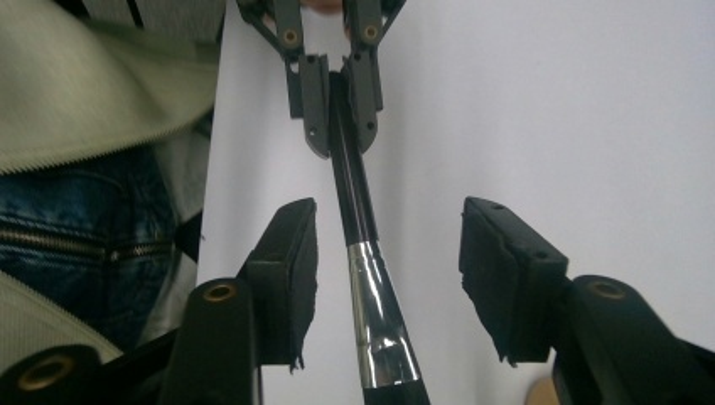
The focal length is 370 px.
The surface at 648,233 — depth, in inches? 11.7 in from the camera.
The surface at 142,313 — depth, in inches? 12.0 in from the camera.
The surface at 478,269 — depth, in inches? 3.5 in from the camera.
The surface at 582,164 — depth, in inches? 11.8 in from the camera.
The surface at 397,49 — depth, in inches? 11.6 in from the camera.
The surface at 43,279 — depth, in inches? 8.7 in from the camera.
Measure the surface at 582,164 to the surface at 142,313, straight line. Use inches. 15.2 in or so.
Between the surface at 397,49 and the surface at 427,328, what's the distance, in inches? ~8.5 in
